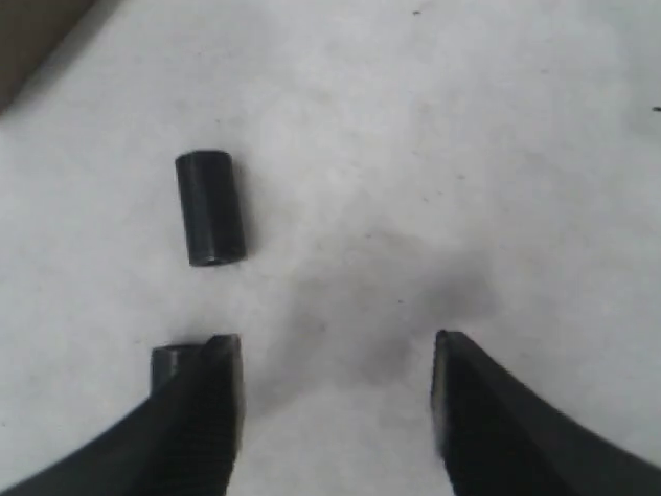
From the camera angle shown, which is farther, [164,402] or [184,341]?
[184,341]

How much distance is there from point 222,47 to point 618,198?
122mm

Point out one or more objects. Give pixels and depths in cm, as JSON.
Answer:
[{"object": "black sleeve", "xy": [210, 207], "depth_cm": 13.4}]

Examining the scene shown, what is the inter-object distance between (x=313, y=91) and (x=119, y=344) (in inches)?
3.52

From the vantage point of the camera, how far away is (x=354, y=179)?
0.483 ft

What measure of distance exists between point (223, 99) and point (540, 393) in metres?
0.123

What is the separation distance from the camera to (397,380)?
5.81 inches

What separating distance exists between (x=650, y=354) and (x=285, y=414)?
0.105m

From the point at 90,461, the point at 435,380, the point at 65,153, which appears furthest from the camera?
the point at 65,153

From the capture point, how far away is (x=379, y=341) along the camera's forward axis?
147mm

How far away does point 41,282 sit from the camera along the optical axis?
14.5 centimetres

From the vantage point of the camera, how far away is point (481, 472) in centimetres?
9.0

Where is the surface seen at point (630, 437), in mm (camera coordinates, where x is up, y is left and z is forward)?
(-54, -85, 149)

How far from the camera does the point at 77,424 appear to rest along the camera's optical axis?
0.476 feet

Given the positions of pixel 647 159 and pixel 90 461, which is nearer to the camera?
pixel 90 461

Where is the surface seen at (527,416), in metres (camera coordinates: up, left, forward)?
(-0.026, -0.030, 0.081)

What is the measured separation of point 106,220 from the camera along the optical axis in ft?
0.476

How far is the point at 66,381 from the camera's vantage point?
0.475ft
